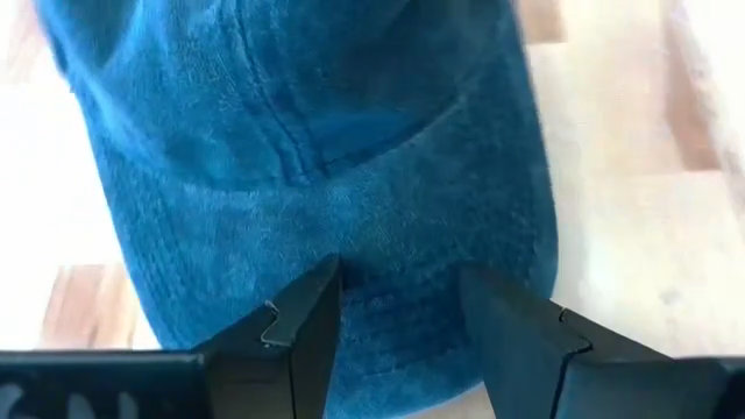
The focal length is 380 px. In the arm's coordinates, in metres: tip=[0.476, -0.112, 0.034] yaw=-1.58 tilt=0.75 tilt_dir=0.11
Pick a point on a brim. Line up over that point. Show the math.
Brim: pixel (397, 348)
Spot straight below the gripper: (410, 279)
Gap right in the image ≈ -0.005 m
Gap up in the image ≈ -0.018 m
Image right, in the arm's axes = (cos(yaw), sin(yaw)) = (cos(-1.58), sin(-1.58)) = (-0.009, -1.000)
Image up, in the arm's axes = (-sin(yaw), cos(yaw)) = (1.000, -0.009)
Move = gap right × image right + gap up × image up = -0.005 × (-0.009, -1.000) + (-0.018) × (1.000, -0.009) = (-0.018, 0.005) m
Goal = tip + move = (0.476, -0.112) + (-0.018, 0.005) = (0.458, -0.107) m
Distance to move = √((-0.018)² + 0.005²) = 0.019 m
Lined up before the move (within 0.02 m)? 0.019 < 0.02, so yes
